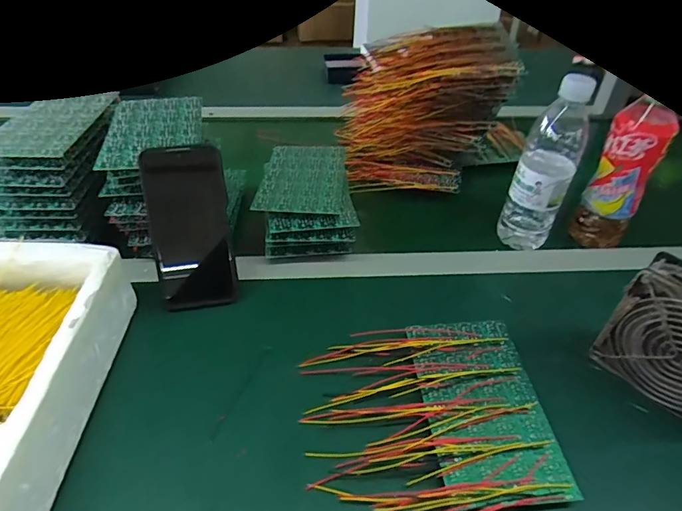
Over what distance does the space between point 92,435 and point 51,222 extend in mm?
258

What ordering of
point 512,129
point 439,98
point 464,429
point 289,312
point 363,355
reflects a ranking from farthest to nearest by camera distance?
1. point 512,129
2. point 439,98
3. point 289,312
4. point 363,355
5. point 464,429

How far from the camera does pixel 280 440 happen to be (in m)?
0.386

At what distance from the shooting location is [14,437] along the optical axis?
31.0 cm

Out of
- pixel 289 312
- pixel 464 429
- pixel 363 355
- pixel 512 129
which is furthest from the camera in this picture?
pixel 512 129

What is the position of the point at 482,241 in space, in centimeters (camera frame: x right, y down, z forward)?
(25.9, -2.6, 83.9)

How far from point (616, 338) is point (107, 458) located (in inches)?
18.35

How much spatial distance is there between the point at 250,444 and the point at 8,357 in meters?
0.217

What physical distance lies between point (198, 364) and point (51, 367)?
5.03 inches

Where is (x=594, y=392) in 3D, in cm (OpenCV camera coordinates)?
(25.4, 13.8, 45.9)

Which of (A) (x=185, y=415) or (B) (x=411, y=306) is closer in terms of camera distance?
(A) (x=185, y=415)

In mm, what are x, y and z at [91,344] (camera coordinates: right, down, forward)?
(-217, 77, 397)

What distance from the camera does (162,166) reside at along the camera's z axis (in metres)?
0.459

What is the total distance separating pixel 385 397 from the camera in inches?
16.31

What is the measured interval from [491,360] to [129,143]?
0.444 m

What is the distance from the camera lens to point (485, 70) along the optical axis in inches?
22.62

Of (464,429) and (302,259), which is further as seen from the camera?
(302,259)

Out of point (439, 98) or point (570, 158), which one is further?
point (439, 98)

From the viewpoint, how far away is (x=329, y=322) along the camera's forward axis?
519 mm

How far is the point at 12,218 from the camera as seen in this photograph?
51.5 cm

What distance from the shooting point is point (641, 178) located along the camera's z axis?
0.549 metres

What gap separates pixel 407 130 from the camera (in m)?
0.653
